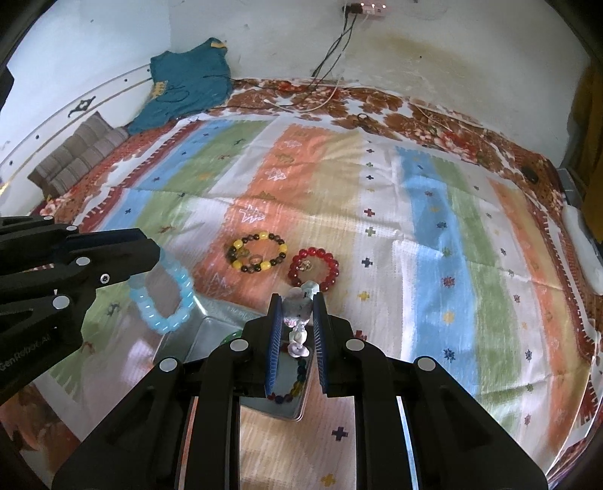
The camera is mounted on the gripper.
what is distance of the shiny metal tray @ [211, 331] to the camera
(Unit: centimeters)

It's roughly 24.0 cm from the lens.

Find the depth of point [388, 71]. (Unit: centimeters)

The camera is 68.2 cm from point [388, 71].

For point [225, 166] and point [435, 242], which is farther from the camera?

Point [225, 166] lies farther out.

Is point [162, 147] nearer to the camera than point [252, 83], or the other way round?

Point [162, 147] is in front.

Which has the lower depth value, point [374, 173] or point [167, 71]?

I'd say point [374, 173].

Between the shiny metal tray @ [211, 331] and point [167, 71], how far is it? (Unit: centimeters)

~113.1 cm

